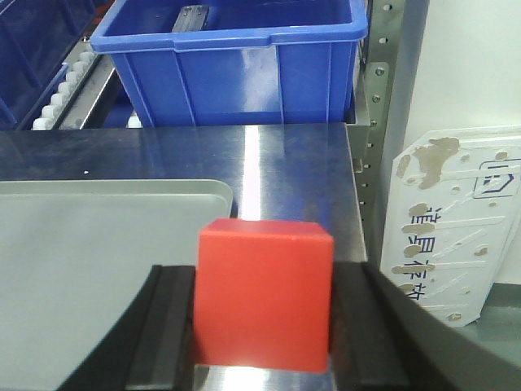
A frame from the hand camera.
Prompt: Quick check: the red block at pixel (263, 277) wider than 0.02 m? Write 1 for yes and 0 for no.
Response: 1

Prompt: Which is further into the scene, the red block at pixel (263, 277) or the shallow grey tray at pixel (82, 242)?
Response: shallow grey tray

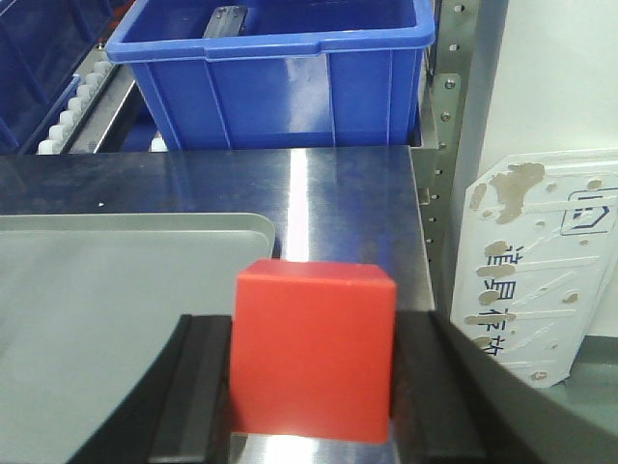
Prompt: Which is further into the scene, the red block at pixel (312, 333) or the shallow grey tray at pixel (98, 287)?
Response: shallow grey tray

